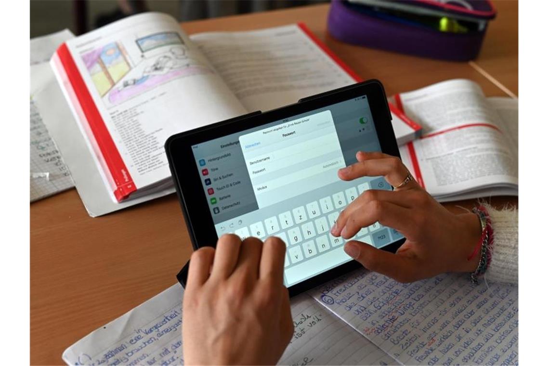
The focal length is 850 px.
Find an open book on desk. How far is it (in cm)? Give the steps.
Location: (180, 87)
Opposite edges: (73, 109), (333, 57)
Size in the image = sqrt((333 - 73)^2 + (109 - 57)^2) = 265 px
Actual size: about 33.9 cm
Depth = focal length * actual size / size in the image = 850 * 33.9 / 265 = 108.7 cm
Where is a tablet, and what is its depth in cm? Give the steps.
Location: (287, 177)
Opposite edges: (180, 202), (397, 152)
Size in the image = sqrt((397 - 180)^2 + (202 - 152)^2) = 223 px
Actual size: about 22.7 cm
Depth = focal length * actual size / size in the image = 850 * 22.7 / 223 = 86.5 cm
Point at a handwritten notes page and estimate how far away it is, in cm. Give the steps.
Location: (40, 138)
Opposite edges: (43, 38), (45, 196)
Size in the image = sqrt((45 - 43)^2 + (196 - 38)^2) = 158 px
Actual size: about 19.1 cm
Depth = focal length * actual size / size in the image = 850 * 19.1 / 158 = 102.8 cm
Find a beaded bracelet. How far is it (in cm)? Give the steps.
Location: (482, 243)
Opposite edges: (477, 283), (485, 208)
Size in the image = sqrt((485 - 477)^2 + (283 - 208)^2) = 75 px
Actual size: about 8.1 cm
Depth = focal length * actual size / size in the image = 850 * 8.1 / 75 = 91.8 cm
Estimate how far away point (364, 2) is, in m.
1.268
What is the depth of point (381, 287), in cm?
89.6
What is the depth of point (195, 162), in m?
0.827
